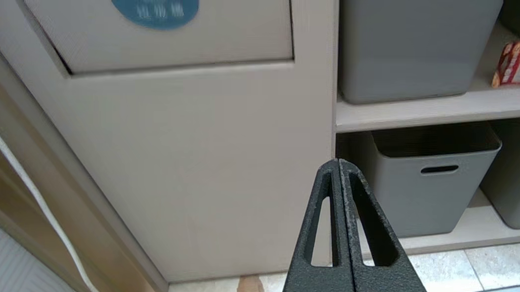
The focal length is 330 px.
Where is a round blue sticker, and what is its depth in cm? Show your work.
Location: (163, 19)
Edge pixels: (123, 14), (195, 14)
Size in pixels = 195 - 123 = 72 px
Actual size: about 8.2 cm
Distance from the camera = focal length * actual size / size in pixels = 330 * 8.2 / 72 = 37.6 cm
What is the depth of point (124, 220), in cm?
61.4
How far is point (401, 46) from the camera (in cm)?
49.7
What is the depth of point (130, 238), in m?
0.641
